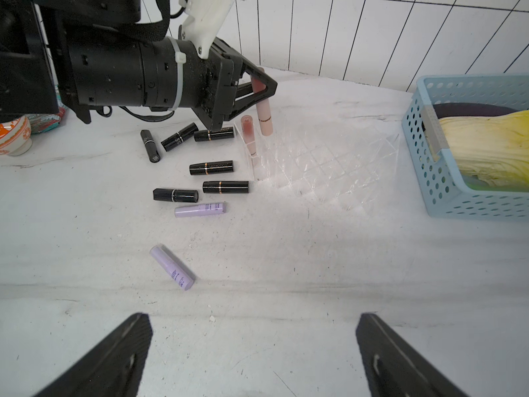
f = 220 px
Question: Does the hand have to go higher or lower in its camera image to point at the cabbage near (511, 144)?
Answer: Up

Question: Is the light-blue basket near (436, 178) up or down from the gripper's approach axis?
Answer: Down

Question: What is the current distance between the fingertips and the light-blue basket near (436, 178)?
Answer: Approximately 351mm

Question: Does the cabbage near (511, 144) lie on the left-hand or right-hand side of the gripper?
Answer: Right

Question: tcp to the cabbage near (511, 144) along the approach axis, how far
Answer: Approximately 239mm

